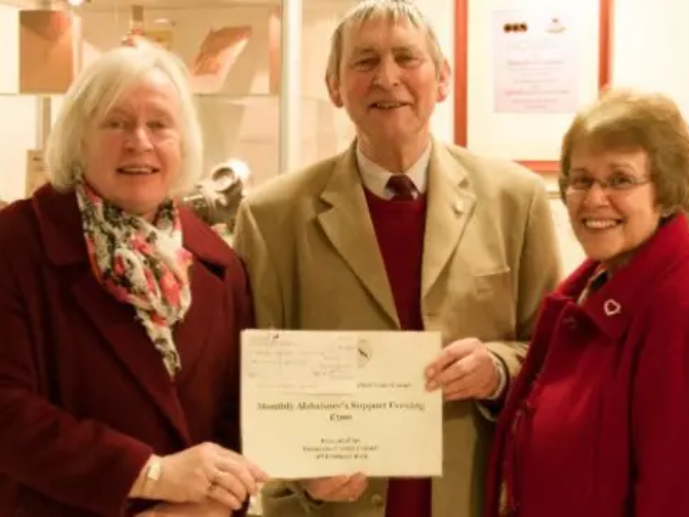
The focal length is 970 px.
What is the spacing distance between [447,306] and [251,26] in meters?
1.38

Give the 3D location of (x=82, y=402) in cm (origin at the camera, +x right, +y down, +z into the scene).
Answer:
(-41, 23, 153)

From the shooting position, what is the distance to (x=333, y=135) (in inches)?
115

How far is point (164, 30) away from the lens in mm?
2847

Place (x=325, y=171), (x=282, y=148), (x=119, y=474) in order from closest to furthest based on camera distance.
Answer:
(x=119, y=474)
(x=325, y=171)
(x=282, y=148)

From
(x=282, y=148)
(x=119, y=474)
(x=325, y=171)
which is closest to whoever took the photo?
(x=119, y=474)

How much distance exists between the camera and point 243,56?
2796 millimetres

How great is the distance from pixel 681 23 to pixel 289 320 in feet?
5.44

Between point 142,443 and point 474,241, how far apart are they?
70 cm

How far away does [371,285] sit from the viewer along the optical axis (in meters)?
1.74

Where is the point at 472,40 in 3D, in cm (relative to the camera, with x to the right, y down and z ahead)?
(40, -68, 299)

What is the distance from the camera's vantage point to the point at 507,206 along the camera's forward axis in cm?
184

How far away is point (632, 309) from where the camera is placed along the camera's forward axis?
1.43 m

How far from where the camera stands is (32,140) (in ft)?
9.36

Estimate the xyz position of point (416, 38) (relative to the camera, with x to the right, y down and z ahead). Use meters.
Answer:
(0.13, -0.40, 1.77)

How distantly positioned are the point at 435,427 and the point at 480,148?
1.56 meters

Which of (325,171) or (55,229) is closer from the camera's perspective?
(55,229)

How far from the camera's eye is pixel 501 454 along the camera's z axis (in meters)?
1.68

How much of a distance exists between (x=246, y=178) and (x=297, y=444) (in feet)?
4.27

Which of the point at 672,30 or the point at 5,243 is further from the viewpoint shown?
the point at 672,30

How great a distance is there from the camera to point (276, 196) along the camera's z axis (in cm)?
186

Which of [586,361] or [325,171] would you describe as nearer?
[586,361]

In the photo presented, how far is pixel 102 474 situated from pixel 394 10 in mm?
952
